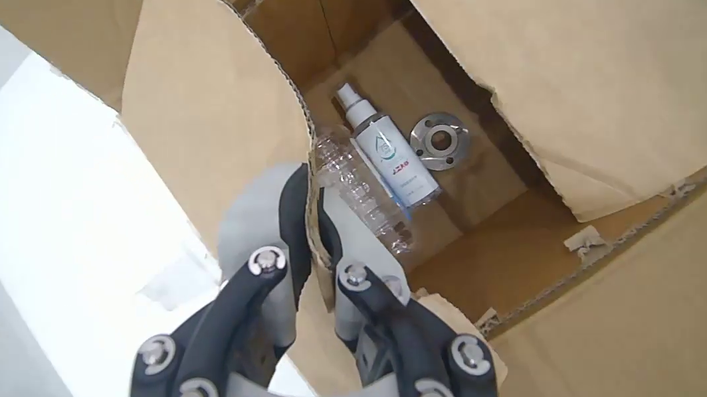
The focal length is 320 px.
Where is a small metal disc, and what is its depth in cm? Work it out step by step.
Pixel: (441, 137)
Edges: (420, 119), (459, 161)
Apparent span = sqrt((459 - 420)**2 + (161 - 119)**2) = 57 px
True span ~ 5.3 cm
Distance = focal length * true span / apparent span = 320 * 5.3 / 57 = 29.8 cm
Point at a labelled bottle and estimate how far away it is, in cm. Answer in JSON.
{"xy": [376, 134], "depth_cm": 25.7}
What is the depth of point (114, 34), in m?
0.18
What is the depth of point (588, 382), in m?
0.14
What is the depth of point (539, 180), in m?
0.29
